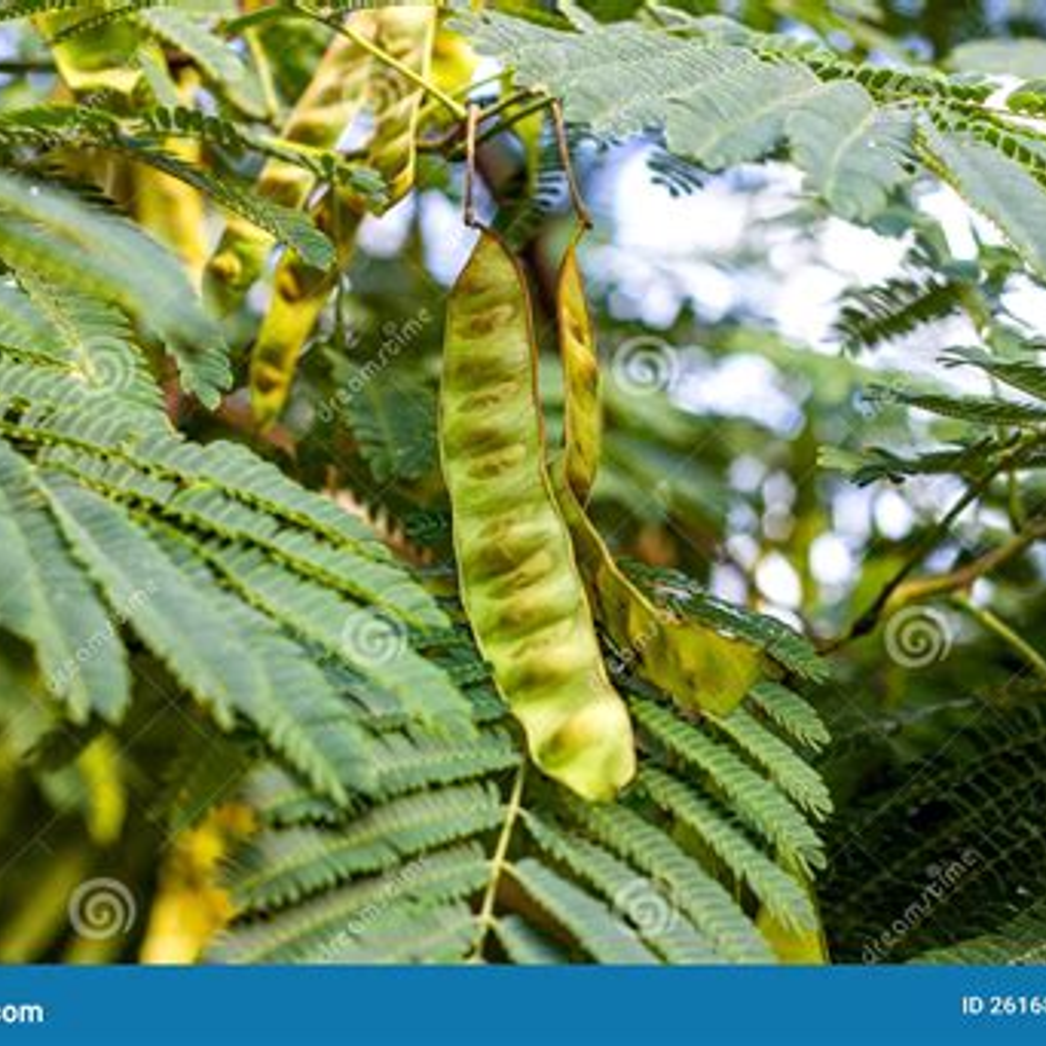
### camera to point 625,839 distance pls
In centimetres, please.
59.0 cm

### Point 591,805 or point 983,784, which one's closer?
point 591,805

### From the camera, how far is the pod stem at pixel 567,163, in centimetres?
63.7 cm

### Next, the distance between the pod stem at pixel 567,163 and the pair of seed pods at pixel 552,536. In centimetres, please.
9.2 cm

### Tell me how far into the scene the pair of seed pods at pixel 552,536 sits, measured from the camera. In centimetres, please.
61.5 cm

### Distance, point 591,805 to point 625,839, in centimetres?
1.2 cm

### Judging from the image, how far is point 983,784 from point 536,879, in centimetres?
18.5 cm

